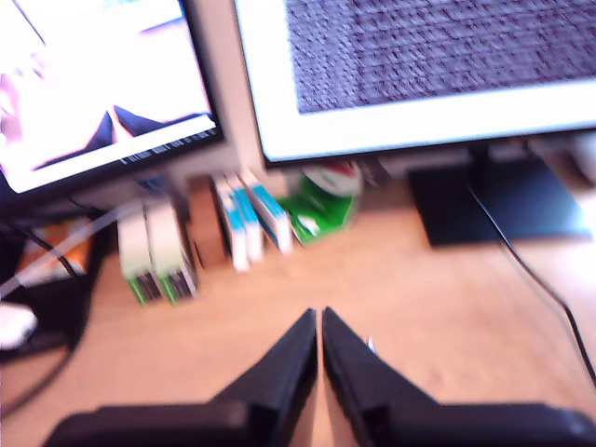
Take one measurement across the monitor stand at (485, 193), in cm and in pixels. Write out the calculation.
Actual size: about 18.5 cm
Endpoints: (415, 198), (565, 188)
Size in the image = sqrt((565 - 415)^2 + (198 - 188)^2) = 150 px
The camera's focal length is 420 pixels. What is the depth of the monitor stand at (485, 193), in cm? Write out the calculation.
Depth = focal length * actual size / size in the image = 420 * 18.5 / 150 = 51.8 cm
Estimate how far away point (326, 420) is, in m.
0.344
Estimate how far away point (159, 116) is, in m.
0.459
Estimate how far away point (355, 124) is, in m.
0.436
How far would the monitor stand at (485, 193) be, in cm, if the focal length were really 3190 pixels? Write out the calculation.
Depth = focal length * actual size / size in the image = 3190 * 18.5 / 150 = 393.4 cm
